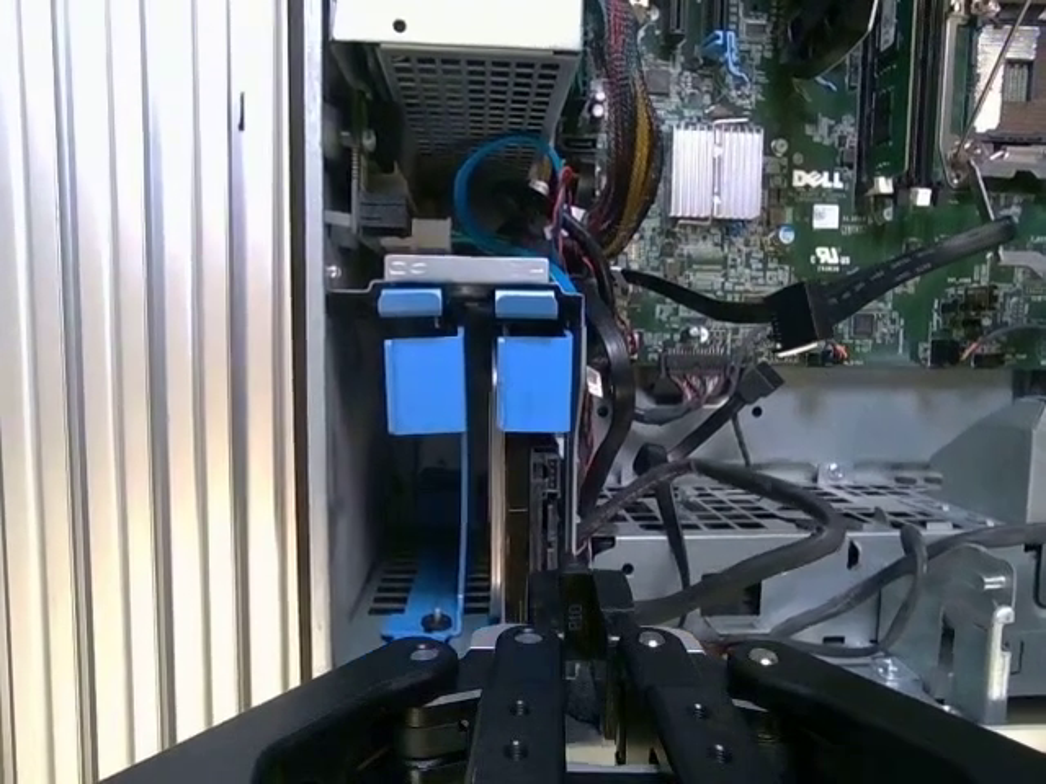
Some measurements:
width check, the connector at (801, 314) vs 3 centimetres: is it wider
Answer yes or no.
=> no
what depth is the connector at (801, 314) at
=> 14.3 centimetres
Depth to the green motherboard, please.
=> 31.3 centimetres
